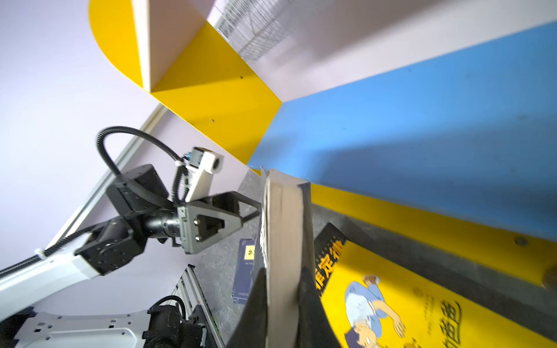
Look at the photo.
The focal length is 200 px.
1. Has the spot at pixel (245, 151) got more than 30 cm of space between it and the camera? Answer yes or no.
Yes
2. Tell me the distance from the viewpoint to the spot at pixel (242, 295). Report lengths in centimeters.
44.6 cm
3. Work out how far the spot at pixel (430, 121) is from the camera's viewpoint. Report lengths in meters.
0.219 m
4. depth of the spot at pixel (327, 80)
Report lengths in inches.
25.5 in
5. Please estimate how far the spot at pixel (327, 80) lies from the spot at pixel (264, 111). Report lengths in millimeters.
263 mm
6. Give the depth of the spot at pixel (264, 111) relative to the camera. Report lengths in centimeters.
53.3 cm
